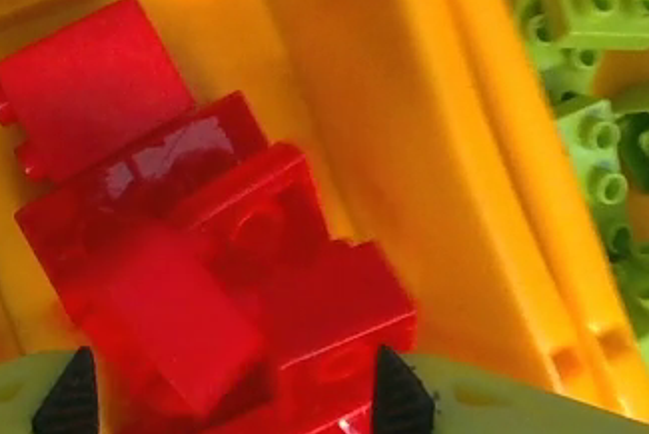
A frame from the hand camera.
- the red lego at pixel (90, 87) span across: 0.037 metres
- the green brick at pixel (600, 1) distance to camera: 0.218 metres
